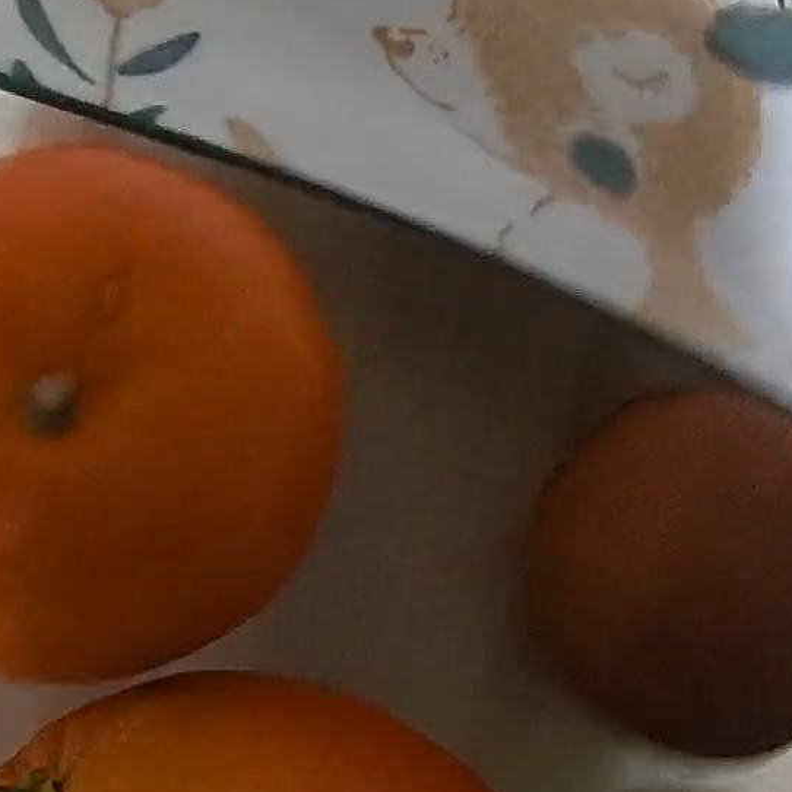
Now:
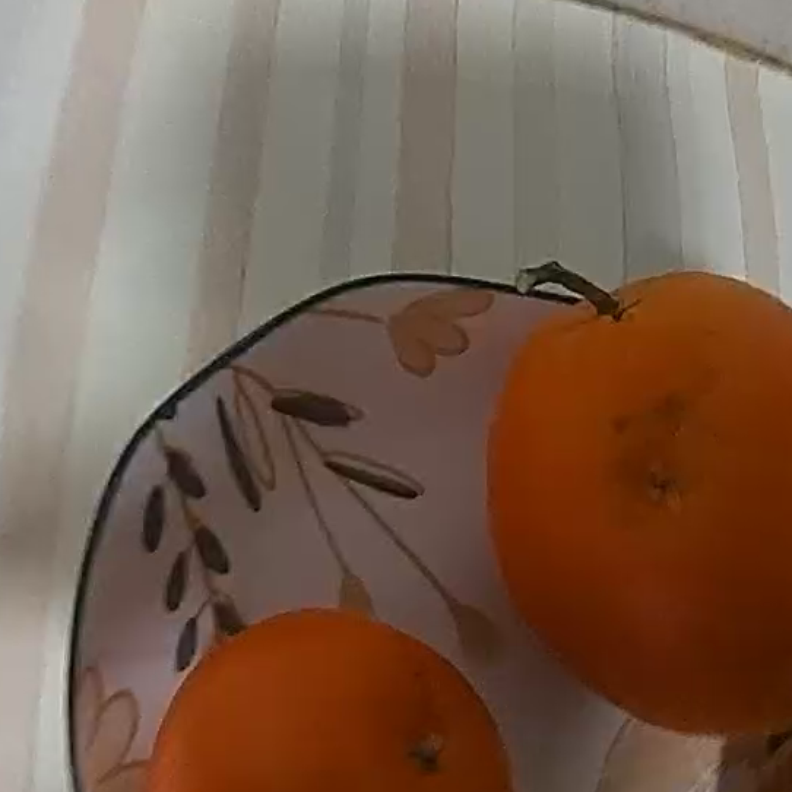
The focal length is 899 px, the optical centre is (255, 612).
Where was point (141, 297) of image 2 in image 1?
out of view
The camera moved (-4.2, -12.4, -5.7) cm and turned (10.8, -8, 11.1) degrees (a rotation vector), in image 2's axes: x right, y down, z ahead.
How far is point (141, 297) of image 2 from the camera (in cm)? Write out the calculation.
Match in image 1: out of view, so can't triangulate
Depth ~ 18.6 cm
